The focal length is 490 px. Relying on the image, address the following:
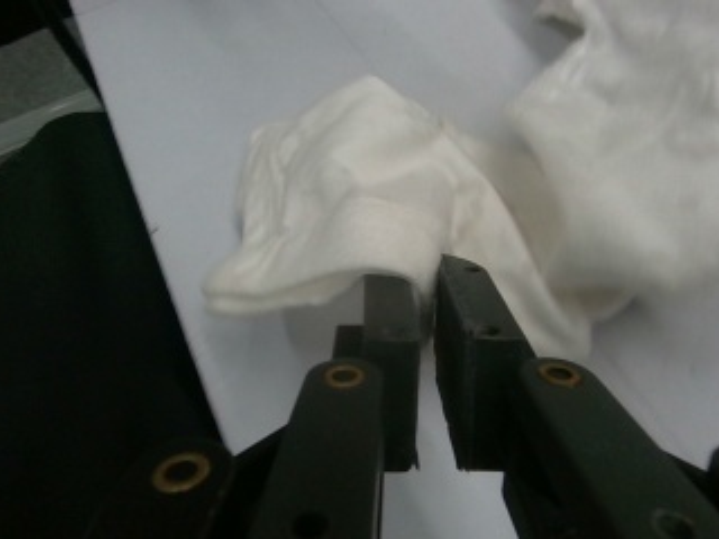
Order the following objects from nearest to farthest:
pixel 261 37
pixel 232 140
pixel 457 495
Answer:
pixel 457 495 < pixel 232 140 < pixel 261 37

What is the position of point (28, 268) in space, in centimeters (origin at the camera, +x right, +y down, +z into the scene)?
(-17.7, -0.1, 26.4)

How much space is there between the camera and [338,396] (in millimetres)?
67

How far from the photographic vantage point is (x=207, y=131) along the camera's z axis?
202 millimetres

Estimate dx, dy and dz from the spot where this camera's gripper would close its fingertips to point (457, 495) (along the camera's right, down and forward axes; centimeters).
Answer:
(1.4, 5.2, 1.8)

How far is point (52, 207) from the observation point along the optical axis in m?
0.288

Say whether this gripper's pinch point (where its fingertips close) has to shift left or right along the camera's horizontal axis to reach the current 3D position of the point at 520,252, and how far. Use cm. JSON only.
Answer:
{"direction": "right", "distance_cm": 2.9}

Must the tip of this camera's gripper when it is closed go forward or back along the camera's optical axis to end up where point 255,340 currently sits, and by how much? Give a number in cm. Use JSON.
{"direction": "forward", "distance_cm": 4.4}

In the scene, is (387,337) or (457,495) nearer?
(387,337)

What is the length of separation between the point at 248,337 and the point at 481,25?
0.555 ft

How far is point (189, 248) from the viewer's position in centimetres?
17.5

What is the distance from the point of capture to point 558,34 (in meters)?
0.208

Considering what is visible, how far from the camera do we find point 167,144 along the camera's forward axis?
0.200 metres

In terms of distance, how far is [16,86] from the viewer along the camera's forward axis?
1226mm

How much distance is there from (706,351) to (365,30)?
0.185 metres

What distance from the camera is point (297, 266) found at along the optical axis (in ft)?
0.370

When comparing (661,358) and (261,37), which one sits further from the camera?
(261,37)

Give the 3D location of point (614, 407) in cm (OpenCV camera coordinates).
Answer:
(3.3, 1.8, 6.2)

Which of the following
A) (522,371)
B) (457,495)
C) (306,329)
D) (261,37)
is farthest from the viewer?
(261,37)

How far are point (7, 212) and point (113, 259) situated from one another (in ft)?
0.262

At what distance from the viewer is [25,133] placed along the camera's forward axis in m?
1.152

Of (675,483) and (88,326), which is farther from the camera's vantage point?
(88,326)

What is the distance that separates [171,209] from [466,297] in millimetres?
134

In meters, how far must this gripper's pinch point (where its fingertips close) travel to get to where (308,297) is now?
0.024

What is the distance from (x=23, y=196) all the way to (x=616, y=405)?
1.102ft

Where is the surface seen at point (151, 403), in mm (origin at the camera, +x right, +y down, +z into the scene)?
(-95, 61, 225)

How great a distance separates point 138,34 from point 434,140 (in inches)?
6.83
